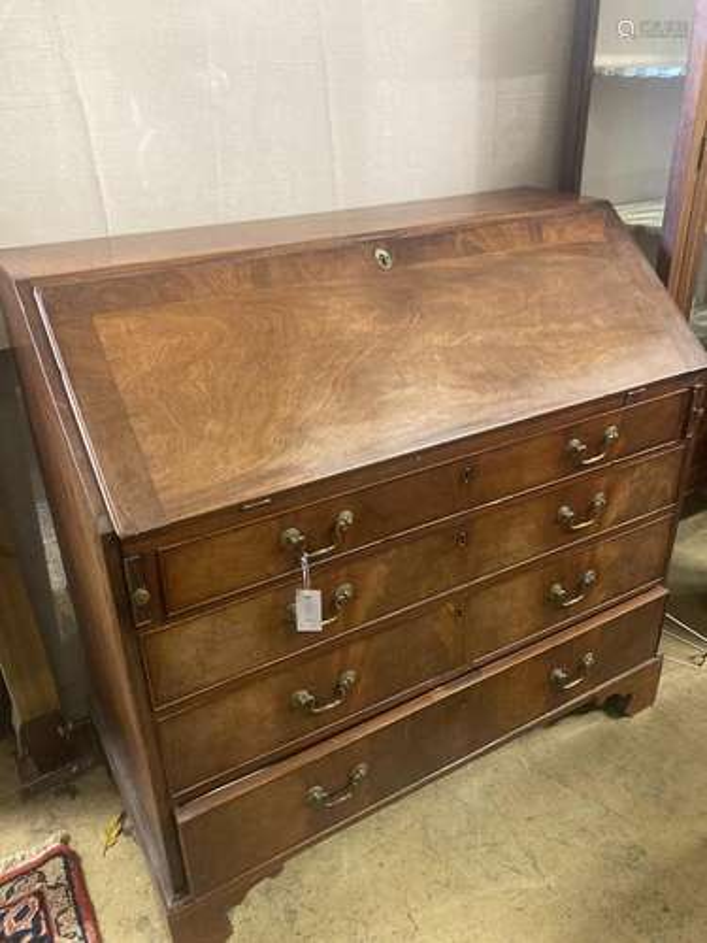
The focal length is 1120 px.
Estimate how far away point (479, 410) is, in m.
1.73
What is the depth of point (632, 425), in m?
1.92
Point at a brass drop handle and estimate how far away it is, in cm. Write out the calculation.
Position in the image: (323, 551)
Edge pixels: (285, 547), (351, 525)
Apparent size = √((351 − 285)² + (547 − 525)²) = 70 px
Real size ≈ 10.0 cm
Distance from the camera = focal length × real size ÷ apparent size = 1120 × 10.0 ÷ 70 = 160.0 cm
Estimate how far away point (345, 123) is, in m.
2.04
